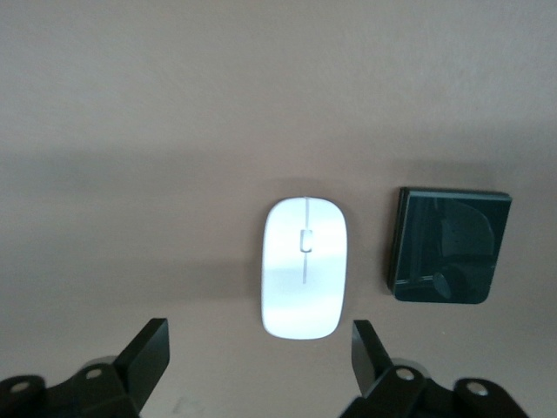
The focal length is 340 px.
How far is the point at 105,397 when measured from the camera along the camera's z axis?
0.09m

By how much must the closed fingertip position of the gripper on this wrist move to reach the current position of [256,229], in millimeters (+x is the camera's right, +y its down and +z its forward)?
(-8, -50, 85)

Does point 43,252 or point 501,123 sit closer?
point 501,123

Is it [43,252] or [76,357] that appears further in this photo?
[76,357]

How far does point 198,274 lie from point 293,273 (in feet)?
0.26

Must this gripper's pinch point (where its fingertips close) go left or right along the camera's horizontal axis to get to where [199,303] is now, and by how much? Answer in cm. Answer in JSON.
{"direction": "left", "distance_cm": 5.4}

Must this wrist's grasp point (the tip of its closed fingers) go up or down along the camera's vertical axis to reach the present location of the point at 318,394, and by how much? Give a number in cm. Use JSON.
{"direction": "down", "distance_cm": 9.4}

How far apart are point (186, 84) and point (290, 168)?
88 millimetres

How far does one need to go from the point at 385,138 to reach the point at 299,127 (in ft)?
0.20

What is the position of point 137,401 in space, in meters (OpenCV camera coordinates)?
(-0.053, 0.069, 0.123)

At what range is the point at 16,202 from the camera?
0.24 metres

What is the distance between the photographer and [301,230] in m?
0.22

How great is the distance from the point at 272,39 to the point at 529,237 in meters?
0.23

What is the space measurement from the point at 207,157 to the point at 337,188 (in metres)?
0.09

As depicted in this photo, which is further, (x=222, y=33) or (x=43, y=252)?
(x=43, y=252)

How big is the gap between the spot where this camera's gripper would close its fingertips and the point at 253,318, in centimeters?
10.8

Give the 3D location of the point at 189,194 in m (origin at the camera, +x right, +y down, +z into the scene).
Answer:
(-0.066, -0.013, 0.241)

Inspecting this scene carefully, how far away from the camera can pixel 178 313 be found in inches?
10.56

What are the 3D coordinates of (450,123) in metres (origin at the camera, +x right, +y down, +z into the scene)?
(0.114, -0.061, 0.227)

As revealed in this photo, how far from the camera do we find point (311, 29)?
212 millimetres

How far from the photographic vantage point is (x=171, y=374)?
28.4 centimetres

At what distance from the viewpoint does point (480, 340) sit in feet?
0.90

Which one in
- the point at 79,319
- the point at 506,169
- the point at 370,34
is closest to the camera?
the point at 370,34

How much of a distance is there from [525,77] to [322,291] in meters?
0.20

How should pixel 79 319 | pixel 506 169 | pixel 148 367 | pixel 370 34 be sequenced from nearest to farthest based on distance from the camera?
1. pixel 148 367
2. pixel 370 34
3. pixel 506 169
4. pixel 79 319

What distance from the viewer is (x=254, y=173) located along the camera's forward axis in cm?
23.7

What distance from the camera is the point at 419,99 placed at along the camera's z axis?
0.731 ft
